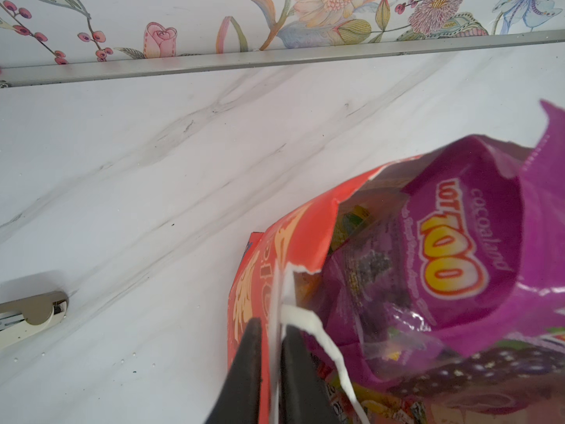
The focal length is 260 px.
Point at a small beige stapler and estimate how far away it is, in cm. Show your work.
Pixel: (41, 310)
Edges: (22, 298), (31, 335)
Size in pixels = √((31 − 22)² + (335 − 298)²) = 38 px
True size ≈ 3.5 cm
Distance = focal length × true size / size in pixels = 260 × 3.5 / 38 = 23.9 cm
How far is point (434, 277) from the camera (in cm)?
8.9
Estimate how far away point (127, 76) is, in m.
0.37
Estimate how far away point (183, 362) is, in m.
0.28
